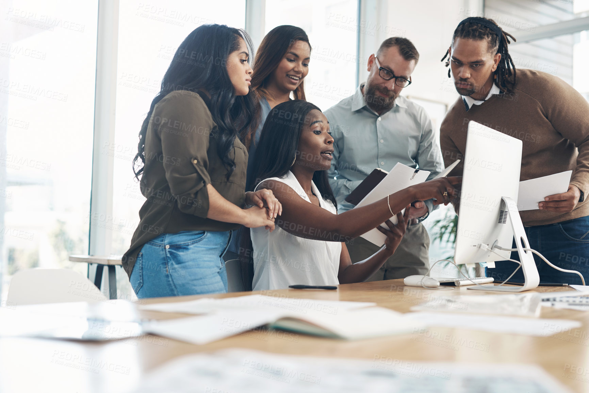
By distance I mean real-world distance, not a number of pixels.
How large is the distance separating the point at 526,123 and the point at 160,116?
1.42 meters

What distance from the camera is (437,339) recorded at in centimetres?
67

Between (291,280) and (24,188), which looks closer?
(291,280)

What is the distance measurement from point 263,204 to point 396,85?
50.3 inches

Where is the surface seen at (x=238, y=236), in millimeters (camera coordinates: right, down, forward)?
(-227, 165, 1914)

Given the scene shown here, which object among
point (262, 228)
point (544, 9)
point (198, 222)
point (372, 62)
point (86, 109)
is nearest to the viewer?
point (198, 222)

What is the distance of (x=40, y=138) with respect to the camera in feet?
9.23

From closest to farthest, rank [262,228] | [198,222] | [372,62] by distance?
1. [198,222]
2. [262,228]
3. [372,62]

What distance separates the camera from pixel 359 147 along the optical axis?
2.47m

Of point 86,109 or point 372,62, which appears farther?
point 86,109

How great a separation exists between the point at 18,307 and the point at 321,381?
67cm

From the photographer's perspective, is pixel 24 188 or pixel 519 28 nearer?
pixel 24 188

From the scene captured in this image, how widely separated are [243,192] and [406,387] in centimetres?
120

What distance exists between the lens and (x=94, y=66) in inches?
120

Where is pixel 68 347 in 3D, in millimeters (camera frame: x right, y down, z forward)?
(-290, 194, 602)

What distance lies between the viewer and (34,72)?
2.81 metres

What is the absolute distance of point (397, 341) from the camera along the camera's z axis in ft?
2.15

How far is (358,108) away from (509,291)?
143 cm

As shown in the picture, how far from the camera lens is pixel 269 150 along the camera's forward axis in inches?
72.8

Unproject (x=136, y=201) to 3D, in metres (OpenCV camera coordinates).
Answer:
(-1.07, 0.03, 3.19)

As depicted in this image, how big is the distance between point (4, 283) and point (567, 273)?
2789mm

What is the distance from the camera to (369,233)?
1739 mm

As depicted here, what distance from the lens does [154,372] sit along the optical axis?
1.60 feet
